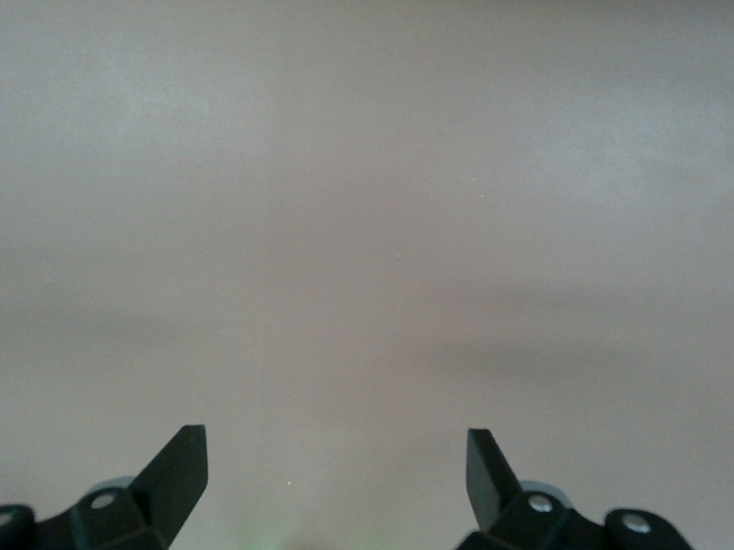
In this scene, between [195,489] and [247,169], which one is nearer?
[195,489]

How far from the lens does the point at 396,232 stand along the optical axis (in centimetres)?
56.2

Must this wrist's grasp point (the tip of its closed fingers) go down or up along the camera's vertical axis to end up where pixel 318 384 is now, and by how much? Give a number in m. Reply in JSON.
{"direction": "down", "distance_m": 0.087}

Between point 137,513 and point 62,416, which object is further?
point 62,416

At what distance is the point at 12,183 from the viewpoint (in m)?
0.535

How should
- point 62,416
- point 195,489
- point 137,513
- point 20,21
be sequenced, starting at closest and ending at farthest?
point 137,513 → point 195,489 → point 20,21 → point 62,416

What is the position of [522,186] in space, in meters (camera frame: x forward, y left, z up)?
(0.554, -0.191, 0.114)

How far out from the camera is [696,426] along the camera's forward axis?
0.634m

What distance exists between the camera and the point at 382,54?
0.517 m

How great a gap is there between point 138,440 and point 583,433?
629mm

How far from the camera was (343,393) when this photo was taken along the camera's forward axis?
1.994ft

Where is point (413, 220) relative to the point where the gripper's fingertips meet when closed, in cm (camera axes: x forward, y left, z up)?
(39.6, -6.6, 13.1)

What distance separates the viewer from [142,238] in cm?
55.4

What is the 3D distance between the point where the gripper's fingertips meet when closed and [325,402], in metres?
0.463

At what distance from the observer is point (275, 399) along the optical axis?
1.991ft

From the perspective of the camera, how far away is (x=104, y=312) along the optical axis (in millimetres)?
573

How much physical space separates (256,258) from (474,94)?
0.334 m

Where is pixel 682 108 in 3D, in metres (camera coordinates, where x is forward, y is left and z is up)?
(0.540, -0.384, 0.207)

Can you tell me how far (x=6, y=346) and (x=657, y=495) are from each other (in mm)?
943

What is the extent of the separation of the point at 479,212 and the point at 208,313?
0.373 meters

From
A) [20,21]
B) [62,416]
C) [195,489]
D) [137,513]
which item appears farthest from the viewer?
[62,416]

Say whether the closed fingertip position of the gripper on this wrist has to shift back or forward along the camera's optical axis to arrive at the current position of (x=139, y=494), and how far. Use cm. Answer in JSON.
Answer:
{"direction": "back", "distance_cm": 5.0}

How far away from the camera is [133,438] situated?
61.3 cm

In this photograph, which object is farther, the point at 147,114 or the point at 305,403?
the point at 305,403

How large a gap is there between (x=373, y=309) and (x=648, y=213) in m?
0.376

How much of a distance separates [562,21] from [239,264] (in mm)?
486

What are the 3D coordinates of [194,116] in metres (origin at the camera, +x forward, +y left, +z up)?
(0.525, 0.209, 0.191)
